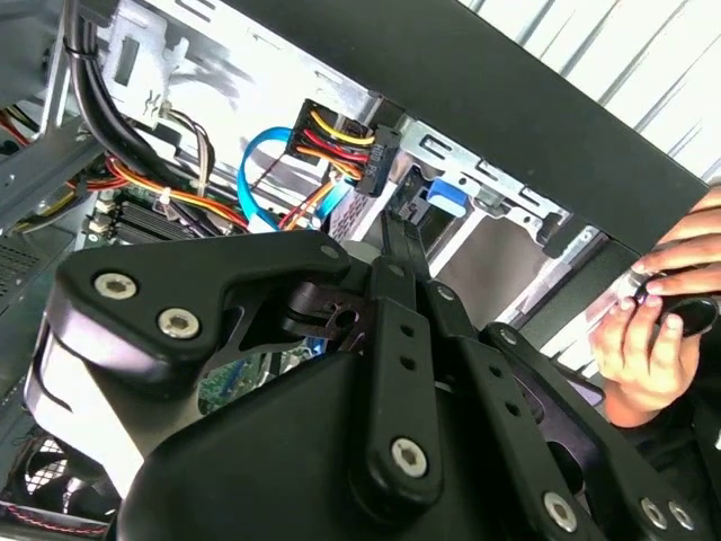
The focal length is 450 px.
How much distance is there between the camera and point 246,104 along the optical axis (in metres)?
0.315

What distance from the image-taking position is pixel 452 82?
0.149m

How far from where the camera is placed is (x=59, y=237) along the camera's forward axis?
35.3cm

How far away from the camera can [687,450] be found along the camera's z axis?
55.0cm

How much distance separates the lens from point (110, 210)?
0.327 meters

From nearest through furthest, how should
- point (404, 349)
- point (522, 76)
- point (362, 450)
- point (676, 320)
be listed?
point (362, 450)
point (404, 349)
point (522, 76)
point (676, 320)

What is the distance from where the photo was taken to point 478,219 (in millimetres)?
199

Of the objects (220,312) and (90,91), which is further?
(90,91)

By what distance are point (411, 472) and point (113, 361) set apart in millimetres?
48

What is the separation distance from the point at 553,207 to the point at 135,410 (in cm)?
16.6

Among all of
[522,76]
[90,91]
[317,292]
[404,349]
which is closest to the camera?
[404,349]

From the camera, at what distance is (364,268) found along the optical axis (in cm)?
12.5

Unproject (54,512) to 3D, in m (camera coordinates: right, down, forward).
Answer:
(-0.224, 0.179, 0.323)

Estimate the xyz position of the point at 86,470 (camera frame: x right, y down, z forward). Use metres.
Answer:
(-0.220, 0.163, 0.354)

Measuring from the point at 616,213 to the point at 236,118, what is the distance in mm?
256

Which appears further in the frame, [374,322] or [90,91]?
[90,91]

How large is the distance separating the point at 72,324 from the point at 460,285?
0.867ft

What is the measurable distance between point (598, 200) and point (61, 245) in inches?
14.68

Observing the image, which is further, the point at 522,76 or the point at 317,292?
the point at 522,76

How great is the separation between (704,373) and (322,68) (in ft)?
2.031

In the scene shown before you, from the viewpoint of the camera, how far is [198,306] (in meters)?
0.077

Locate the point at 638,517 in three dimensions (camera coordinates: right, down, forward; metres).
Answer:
(0.049, 0.044, 0.077)

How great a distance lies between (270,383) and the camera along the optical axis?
0.076 meters
